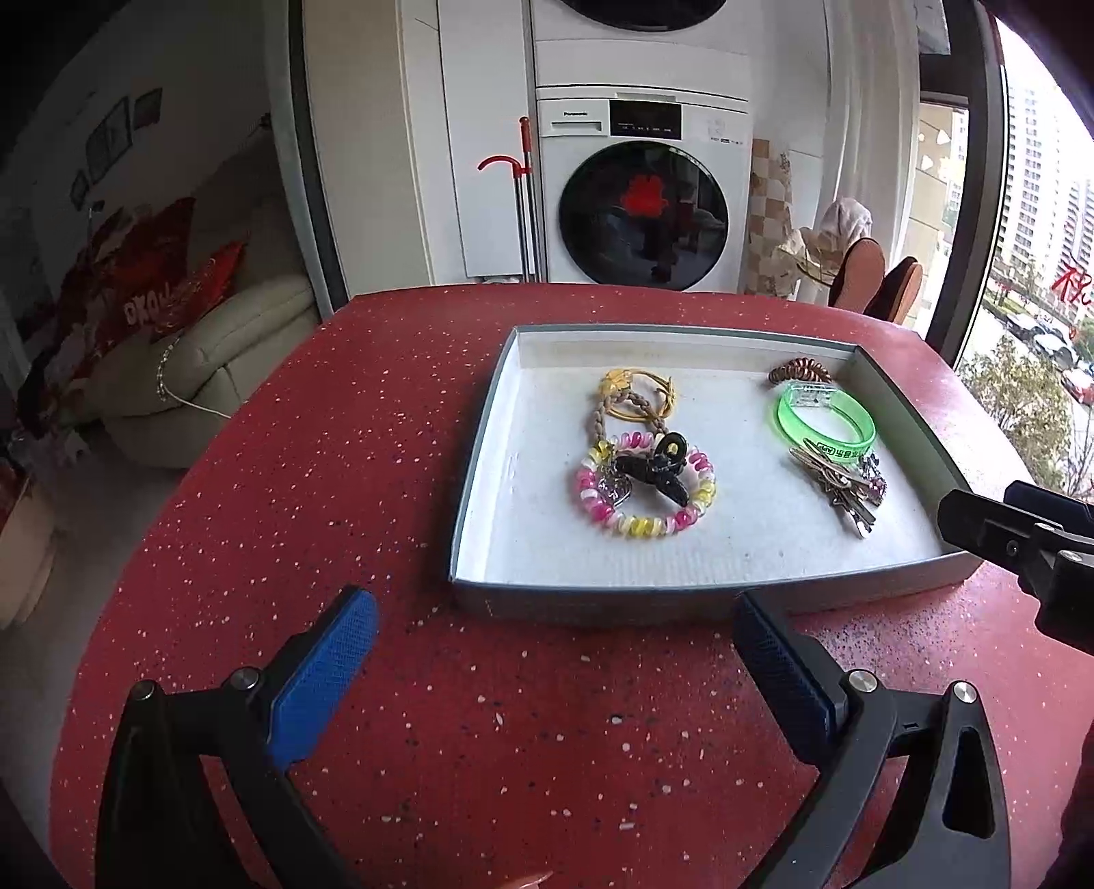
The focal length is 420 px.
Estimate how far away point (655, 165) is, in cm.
91.5
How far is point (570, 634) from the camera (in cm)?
16.8
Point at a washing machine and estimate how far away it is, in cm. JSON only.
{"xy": [643, 180], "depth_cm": 95.0}
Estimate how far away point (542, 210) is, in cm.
105.8
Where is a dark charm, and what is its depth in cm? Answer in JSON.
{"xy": [658, 470], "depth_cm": 20.7}
